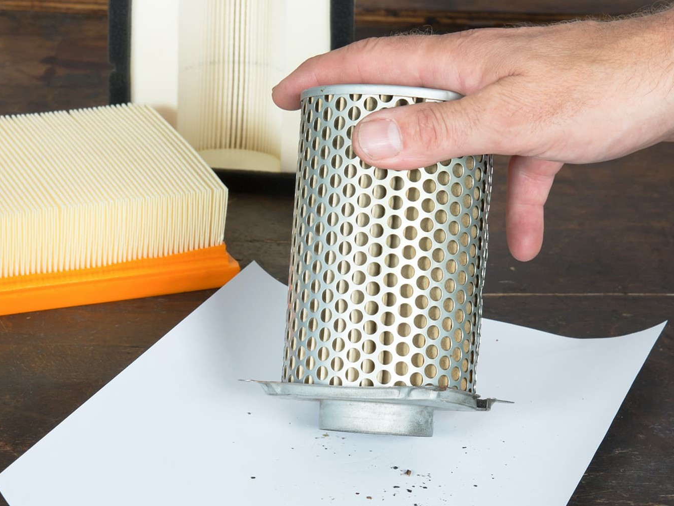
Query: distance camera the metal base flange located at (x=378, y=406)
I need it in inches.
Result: 25.3 in or so.
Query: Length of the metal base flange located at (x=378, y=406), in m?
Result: It's 0.105 m long.
